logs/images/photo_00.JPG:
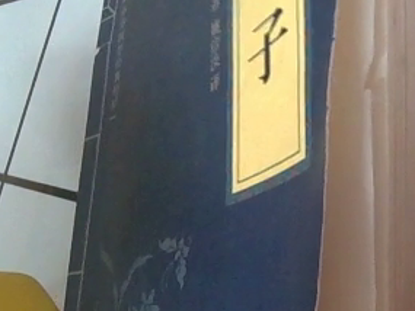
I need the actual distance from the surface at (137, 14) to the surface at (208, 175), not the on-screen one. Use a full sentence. The surface at (137, 14) and the surface at (208, 175) sit about 3.4 in from each other.
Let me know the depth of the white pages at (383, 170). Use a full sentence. Relative to the camera, the white pages at (383, 170) sit at a depth of 4.2 in.
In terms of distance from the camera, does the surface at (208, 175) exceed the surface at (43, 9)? no
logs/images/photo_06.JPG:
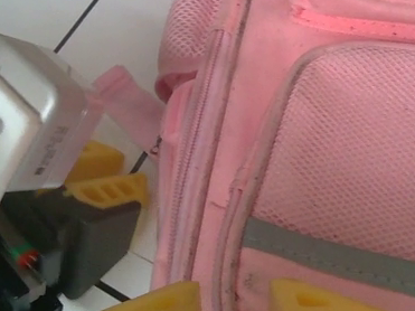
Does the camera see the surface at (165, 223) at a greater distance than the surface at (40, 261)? yes
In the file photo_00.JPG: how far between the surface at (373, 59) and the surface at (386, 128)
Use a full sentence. The 3D distance between the surface at (373, 59) and the surface at (386, 128) comes to 0.5 in.
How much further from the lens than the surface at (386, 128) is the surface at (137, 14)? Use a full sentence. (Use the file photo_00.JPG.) The surface at (137, 14) is more remote from the camera than the surface at (386, 128) by 3.8 in.
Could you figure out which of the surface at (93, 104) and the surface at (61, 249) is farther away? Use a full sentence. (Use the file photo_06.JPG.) In terms of distance to the camera, between the surface at (93, 104) and the surface at (61, 249) the larger belongs to the surface at (61, 249).
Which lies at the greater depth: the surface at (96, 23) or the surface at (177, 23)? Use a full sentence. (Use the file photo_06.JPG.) Of the surface at (96, 23) and the surface at (177, 23), the one sitting further away is the surface at (96, 23).
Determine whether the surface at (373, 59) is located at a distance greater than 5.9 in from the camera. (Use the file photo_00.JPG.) no
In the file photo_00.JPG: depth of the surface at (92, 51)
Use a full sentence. The camera sees the surface at (92, 51) at a depth of 10.3 in.
